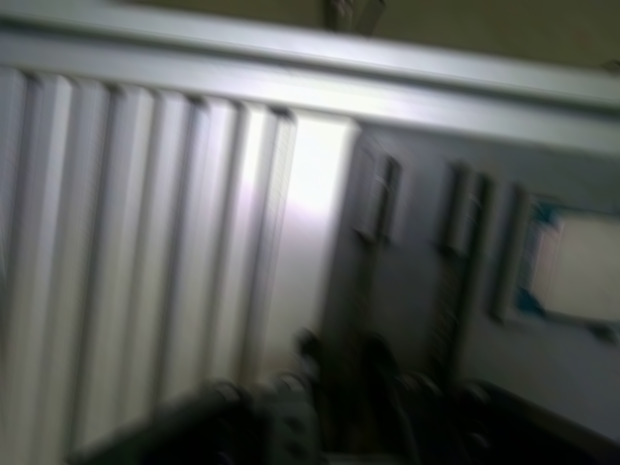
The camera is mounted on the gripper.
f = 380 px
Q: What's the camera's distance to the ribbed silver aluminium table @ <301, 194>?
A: 6.8 inches
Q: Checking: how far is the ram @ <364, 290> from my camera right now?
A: 6.4 inches
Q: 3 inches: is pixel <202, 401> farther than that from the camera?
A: yes
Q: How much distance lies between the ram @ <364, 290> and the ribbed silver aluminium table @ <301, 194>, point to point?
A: 2.0 inches
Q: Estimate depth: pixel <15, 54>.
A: 6.8 inches
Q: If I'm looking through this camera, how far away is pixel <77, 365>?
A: 7.1 inches
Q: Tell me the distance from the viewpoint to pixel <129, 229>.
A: 6.9 inches
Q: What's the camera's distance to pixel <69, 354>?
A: 7.1 inches
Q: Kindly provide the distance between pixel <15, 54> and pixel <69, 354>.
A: 5.6 inches
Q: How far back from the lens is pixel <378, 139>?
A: 6.5 inches
